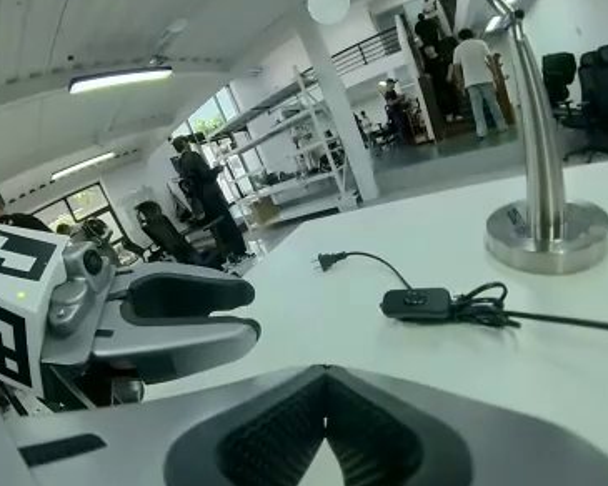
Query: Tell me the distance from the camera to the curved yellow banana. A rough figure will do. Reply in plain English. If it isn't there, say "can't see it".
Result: can't see it
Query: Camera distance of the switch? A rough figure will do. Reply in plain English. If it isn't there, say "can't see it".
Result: 21 centimetres from the camera.
